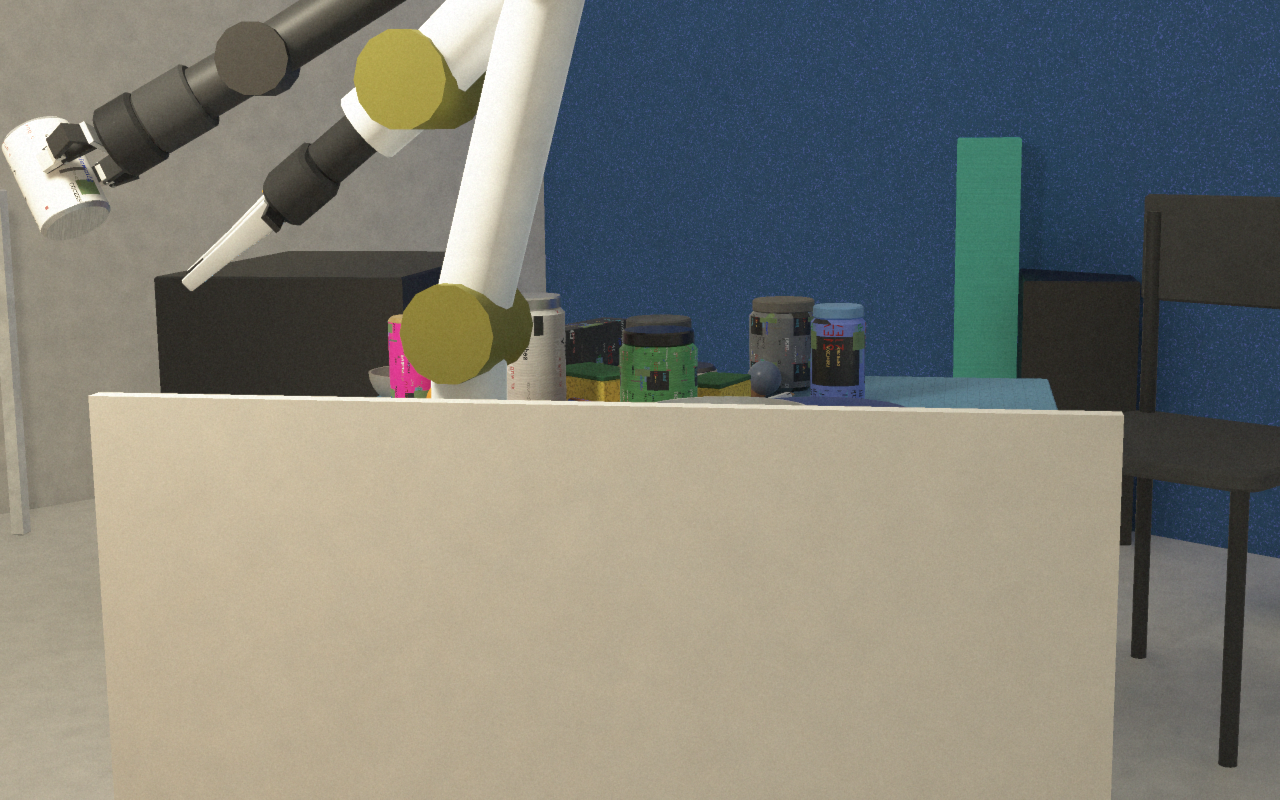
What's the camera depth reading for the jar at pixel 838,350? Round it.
Looking through the camera, the jar at pixel 838,350 is about 2.0 m away.
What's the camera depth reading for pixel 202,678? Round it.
Pixel 202,678 has a depth from the camera of 1.5 m.
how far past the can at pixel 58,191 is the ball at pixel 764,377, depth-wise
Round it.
Along the depth axis, the ball at pixel 764,377 lies beyond the can at pixel 58,191 by 0.4 m.
